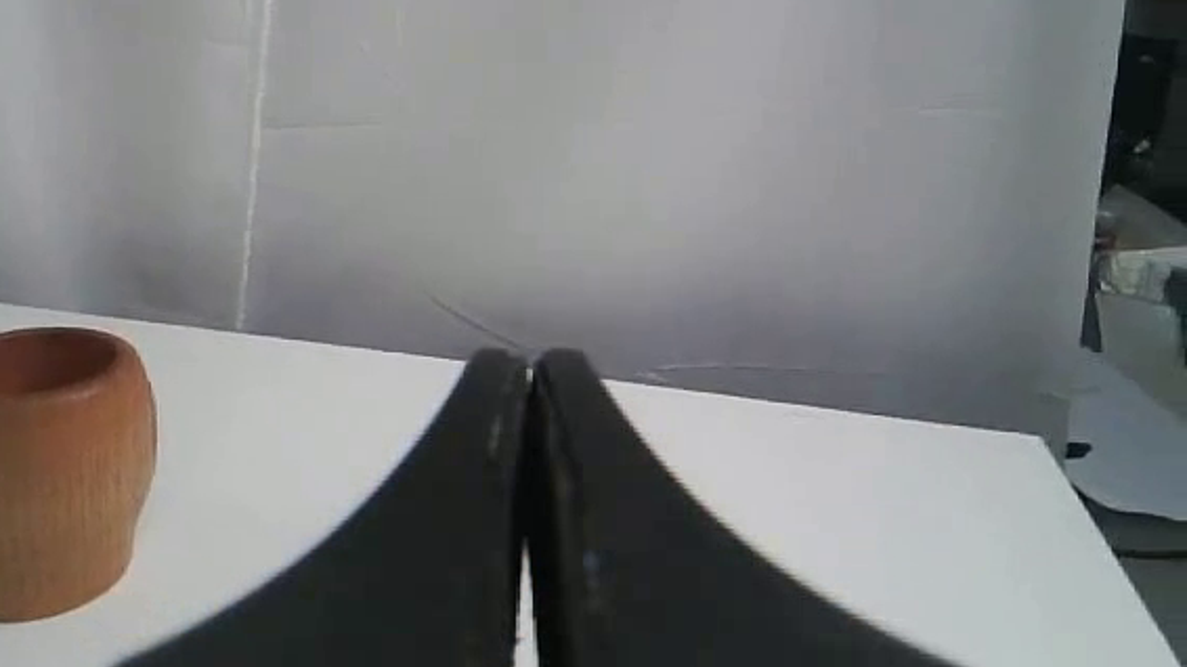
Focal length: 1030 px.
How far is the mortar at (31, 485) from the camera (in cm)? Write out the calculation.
Actual size ≈ 13.3 cm
Edges: (31, 330), (31, 619)
Size in pixels = 619 - 330 = 289 px
Depth = focal length × actual size / size in pixels = 1030 × 13.3 / 289 = 47.4 cm
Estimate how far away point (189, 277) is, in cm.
89.1
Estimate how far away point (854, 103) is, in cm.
77.9
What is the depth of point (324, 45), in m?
0.83
